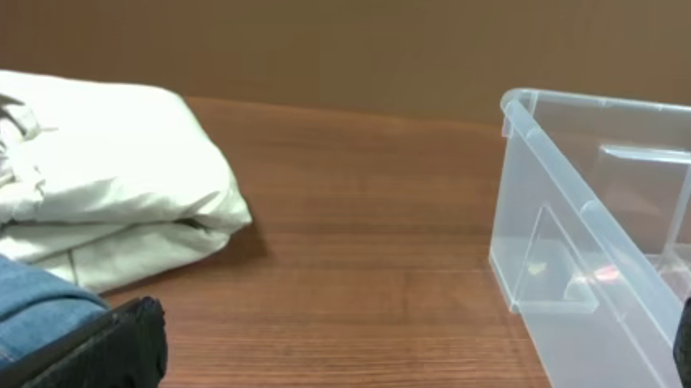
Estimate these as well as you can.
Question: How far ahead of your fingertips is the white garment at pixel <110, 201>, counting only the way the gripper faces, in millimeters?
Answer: That'd be 194 millimeters.

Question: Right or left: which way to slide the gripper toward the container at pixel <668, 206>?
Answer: Looks like right.

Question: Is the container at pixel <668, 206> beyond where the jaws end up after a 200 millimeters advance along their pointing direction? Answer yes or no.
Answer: Yes

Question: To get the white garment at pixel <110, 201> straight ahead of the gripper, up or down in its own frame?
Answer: It's down in the gripper's frame.

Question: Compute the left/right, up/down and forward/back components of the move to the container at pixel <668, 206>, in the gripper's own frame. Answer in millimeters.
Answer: Move 203 millimeters to the right, 174 millimeters down and 301 millimeters forward.

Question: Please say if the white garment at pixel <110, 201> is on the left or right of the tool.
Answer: Should be left.

